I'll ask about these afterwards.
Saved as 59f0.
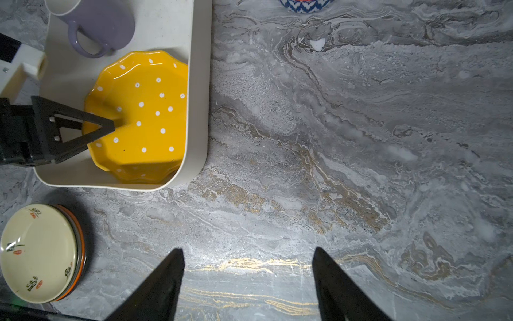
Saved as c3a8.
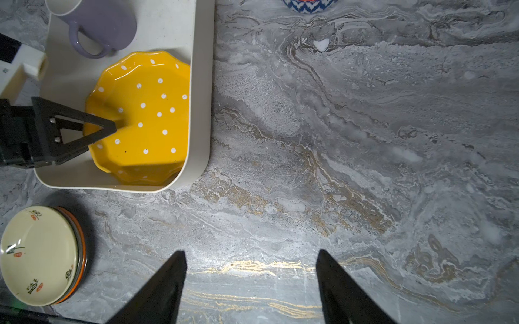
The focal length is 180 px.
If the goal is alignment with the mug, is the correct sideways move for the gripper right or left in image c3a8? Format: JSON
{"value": "left"}
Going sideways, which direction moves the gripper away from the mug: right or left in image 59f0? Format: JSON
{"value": "right"}
